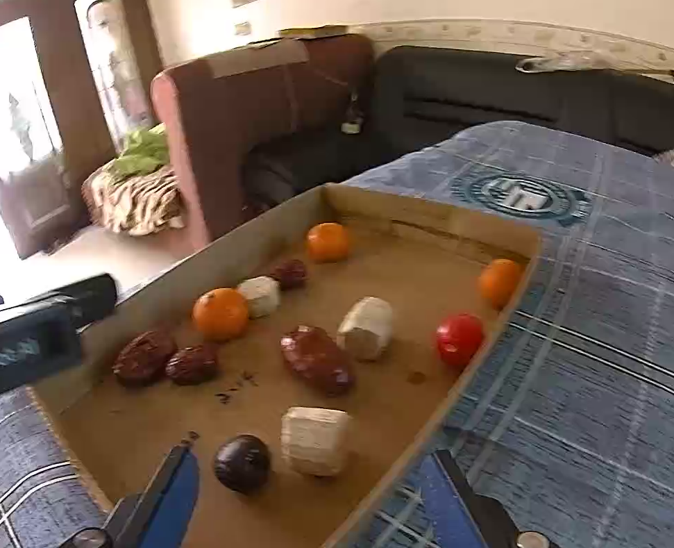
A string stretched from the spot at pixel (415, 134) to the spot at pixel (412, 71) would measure 0.27 meters.
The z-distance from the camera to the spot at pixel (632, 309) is 0.25 meters.
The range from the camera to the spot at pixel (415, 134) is 1.55 meters.
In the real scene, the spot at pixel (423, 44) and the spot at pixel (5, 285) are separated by 2.78 meters, point to point.
